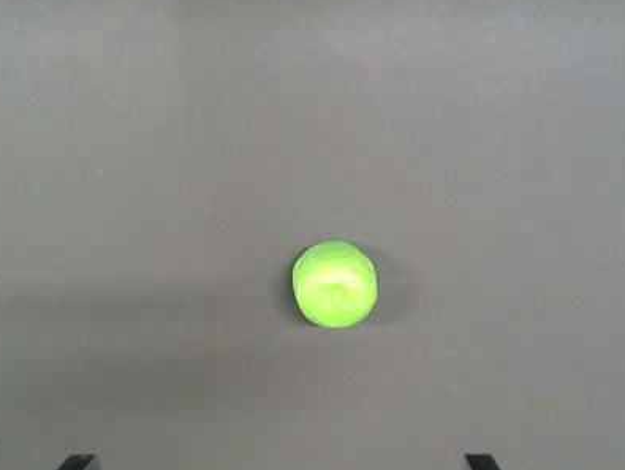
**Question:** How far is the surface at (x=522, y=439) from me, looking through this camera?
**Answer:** The camera is 60.3 centimeters from the surface at (x=522, y=439).

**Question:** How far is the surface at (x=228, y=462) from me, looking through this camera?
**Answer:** The camera is 60.8 centimeters from the surface at (x=228, y=462).

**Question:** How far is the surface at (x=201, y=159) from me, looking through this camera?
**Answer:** The camera is 55.5 centimeters from the surface at (x=201, y=159).

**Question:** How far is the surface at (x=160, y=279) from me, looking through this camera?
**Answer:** The camera is 57.5 centimeters from the surface at (x=160, y=279).

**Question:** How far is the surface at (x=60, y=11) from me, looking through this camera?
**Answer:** The camera is 53.3 centimeters from the surface at (x=60, y=11).

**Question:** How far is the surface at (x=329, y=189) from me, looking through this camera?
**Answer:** The camera is 55.9 centimeters from the surface at (x=329, y=189).

